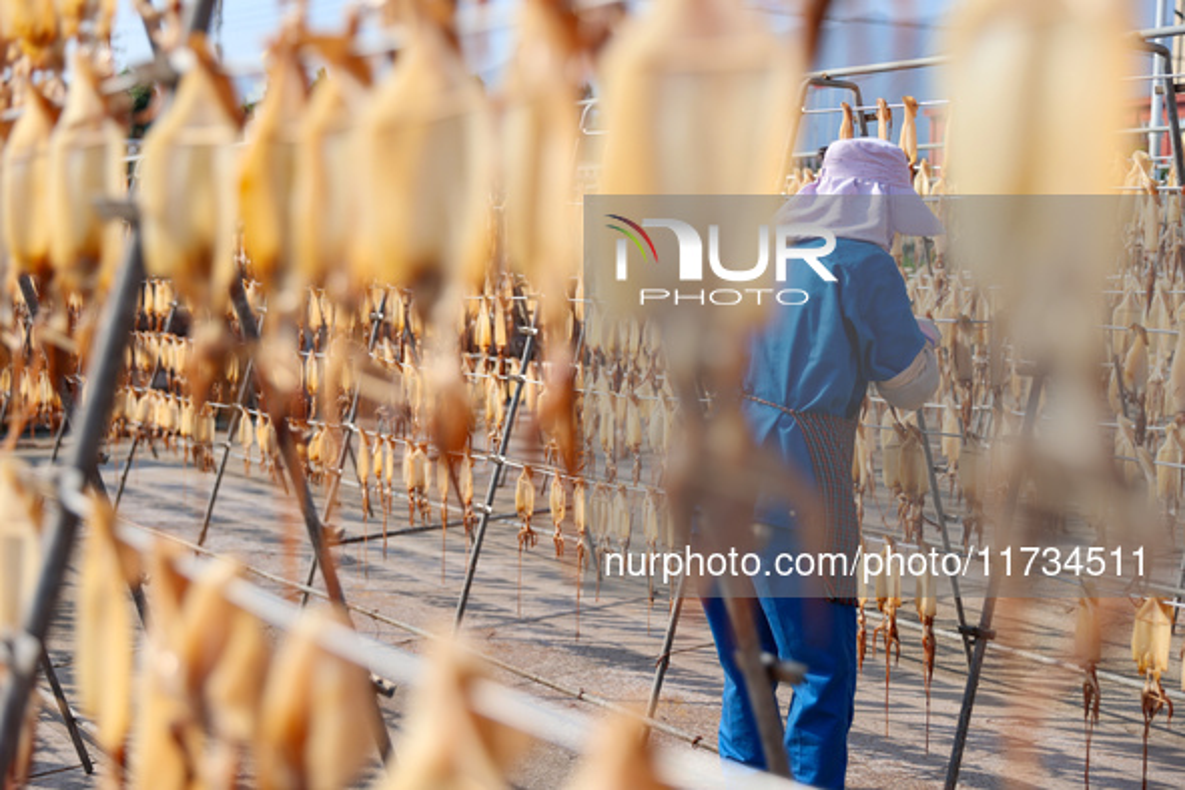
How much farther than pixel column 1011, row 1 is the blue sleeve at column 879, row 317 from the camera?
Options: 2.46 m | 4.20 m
2.46 m
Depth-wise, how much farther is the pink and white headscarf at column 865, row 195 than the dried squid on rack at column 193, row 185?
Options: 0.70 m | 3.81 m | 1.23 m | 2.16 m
2.16 m
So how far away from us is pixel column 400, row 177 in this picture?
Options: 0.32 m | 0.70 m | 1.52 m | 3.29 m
1.52 m
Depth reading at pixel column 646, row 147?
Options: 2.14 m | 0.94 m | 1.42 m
1.42 m
